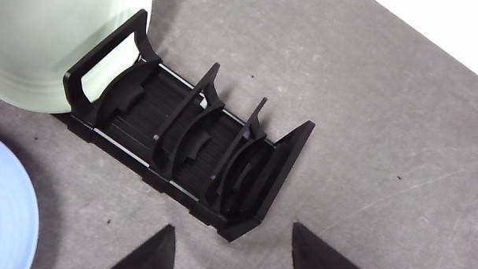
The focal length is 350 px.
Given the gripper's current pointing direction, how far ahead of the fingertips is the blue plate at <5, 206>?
0.14 metres

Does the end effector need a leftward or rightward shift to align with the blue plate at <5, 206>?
left

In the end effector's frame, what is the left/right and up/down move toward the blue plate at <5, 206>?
left by 0.18 metres, down by 0.07 metres

